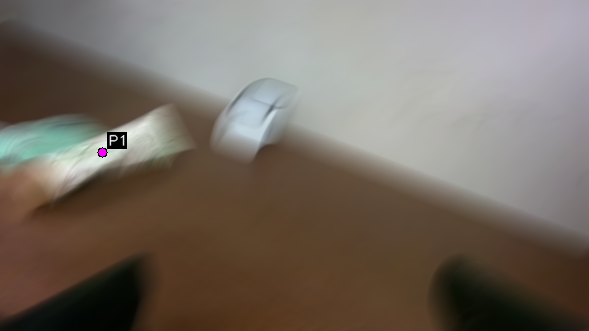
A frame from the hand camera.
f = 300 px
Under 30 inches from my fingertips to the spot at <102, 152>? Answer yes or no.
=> Yes.
